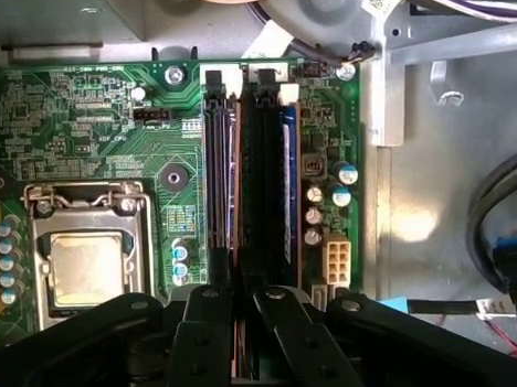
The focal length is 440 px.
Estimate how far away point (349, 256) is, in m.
0.181
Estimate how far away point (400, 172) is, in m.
0.206
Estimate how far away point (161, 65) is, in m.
0.183
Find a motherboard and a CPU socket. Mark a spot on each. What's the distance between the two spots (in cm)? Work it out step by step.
Motherboard: pixel (18, 196), depth ≈ 18.6 cm
CPU socket: pixel (92, 225), depth ≈ 18.4 cm
Offset in the image plane ≈ 3.4 cm
Depth offset = 18.6 − 18.4 = 0.2 cm
Total distance = √(offset in the image plane² + depth offset²) = √(3.4² + 0.2²) = 3.4 cm
